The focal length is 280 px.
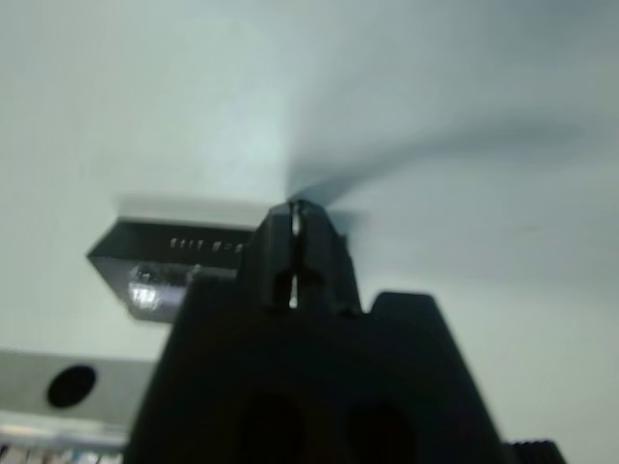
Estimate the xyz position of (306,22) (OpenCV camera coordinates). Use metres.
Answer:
(0.003, -0.060, 0.080)

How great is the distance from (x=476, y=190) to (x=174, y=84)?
0.115m

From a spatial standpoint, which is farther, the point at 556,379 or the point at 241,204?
the point at 556,379

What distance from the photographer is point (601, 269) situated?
0.385ft

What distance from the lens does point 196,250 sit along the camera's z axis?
4.81 inches

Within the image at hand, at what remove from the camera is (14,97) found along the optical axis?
0.355 feet

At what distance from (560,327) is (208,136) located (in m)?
0.197

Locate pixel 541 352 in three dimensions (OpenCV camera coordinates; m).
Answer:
(0.144, 0.070, 0.164)

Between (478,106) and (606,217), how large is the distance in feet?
0.228

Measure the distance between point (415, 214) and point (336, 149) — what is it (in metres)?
0.044

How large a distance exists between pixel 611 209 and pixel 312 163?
0.110m

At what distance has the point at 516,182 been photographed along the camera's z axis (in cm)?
10.0

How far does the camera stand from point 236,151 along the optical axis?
0.361ft

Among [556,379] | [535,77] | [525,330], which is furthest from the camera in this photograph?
[556,379]

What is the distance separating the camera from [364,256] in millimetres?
135

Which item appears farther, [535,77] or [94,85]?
[94,85]

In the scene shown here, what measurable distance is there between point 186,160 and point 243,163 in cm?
2.4

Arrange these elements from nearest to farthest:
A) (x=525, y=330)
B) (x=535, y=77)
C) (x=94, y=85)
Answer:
(x=535, y=77)
(x=94, y=85)
(x=525, y=330)

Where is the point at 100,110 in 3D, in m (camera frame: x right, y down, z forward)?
(-0.074, -0.047, 0.107)

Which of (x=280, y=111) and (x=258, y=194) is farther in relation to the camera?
(x=258, y=194)

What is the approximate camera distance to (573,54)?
0.241 feet

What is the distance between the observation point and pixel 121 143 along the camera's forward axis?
0.115m

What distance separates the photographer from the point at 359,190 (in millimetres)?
113
